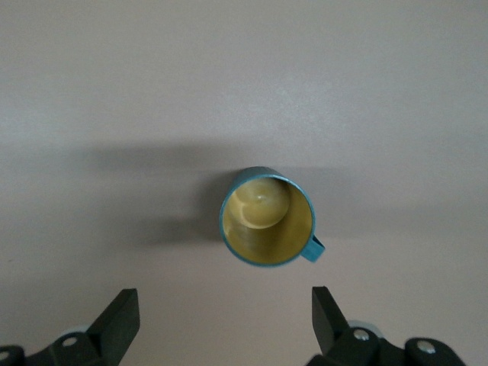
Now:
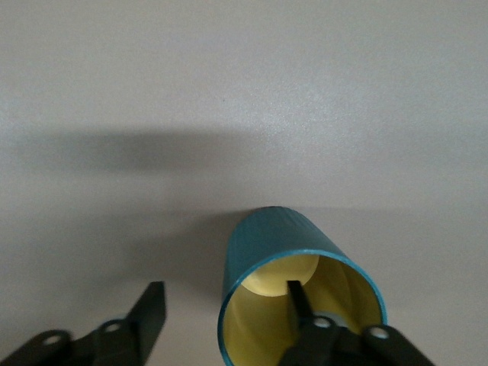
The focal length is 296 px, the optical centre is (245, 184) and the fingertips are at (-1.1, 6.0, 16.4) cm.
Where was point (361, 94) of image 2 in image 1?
[313, 89]
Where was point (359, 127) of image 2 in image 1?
[313, 112]
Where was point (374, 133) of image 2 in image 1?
[324, 115]
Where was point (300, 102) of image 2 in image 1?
[273, 96]
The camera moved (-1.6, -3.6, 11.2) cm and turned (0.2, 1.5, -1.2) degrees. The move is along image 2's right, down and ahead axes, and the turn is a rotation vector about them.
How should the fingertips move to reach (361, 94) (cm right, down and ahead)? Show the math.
Same point in image 1: (313, 89)
Lens distortion: small
Corrected for the turn = (313, 89) rotated by (-0.2, -1.5, 1.2) degrees = (307, 92)
Parallax in x = 307 - 361 = -54 px
Pixels from centre = 307 - 245 = 62 px
Depth = (focal length * move right - pixels from centre * move ahead) / parallax = (296 * (-1.6) - 62 * 11.2) / (-54) = (-473.6 - 694.4) / (-54) = -1168 / (-54) = 21.6 cm
Right of the camera = (x - centre x) * depth / focal length = (361 - 245) * 21.6 / 296 = 8.5 cm
Down from the camera = (y - centre y) * depth / focal length = (94 - 184) * 21.6 / 296 = -6.6 cm
Offset = (right, down, depth) - fingertips = (8.5, -6.6, 21.6) - (-1.1, 6.0, 16.4) = (9.6, -12.6, 5.2) cm
Between the fingers? no
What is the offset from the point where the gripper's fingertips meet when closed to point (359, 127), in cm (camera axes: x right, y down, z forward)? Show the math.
Same point in image 1: (313, 112)
Lens distortion: small
Corrected for the turn = (313, 112) rotated by (-0.2, -1.5, 1.2) degrees = (306, 115)
Parallax in x = 306 - 359 = -53 px
Pixels from centre = 306 - 245 = 61 px
Depth = (focal length * move right - pixels from centre * move ahead) / parallax = (296 * (-1.6) - 61 * 11.2) / (-53) = (-473.6 - 683.2) / (-53) = -1156.8 / (-53) = 21.8 cm
Right of the camera = (x - centre x) * depth / focal length = (359 - 245) * 21.8 / 296 = 8.4 cm
Down from the camera = (y - centre y) * depth / focal length = (127 - 184) * 21.8 / 296 = -4.2 cm
Offset = (right, down, depth) - fingertips = (8.4, -4.2, 21.8) - (-1.1, 6.0, 16.4) = (9.5, -10.2, 5.4) cm
Between the fingers? no
